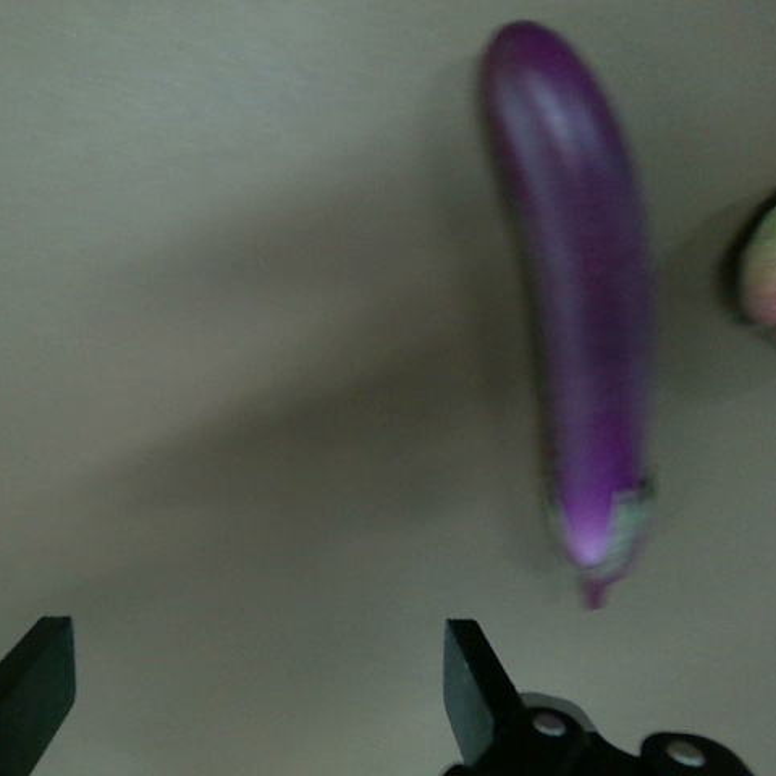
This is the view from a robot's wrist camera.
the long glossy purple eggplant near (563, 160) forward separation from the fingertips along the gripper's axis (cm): 6.3
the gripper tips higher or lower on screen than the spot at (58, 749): higher
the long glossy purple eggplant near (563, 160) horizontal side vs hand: right
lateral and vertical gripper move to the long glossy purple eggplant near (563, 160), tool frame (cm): 10.1 right and 13.8 up
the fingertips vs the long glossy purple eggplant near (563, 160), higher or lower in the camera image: lower
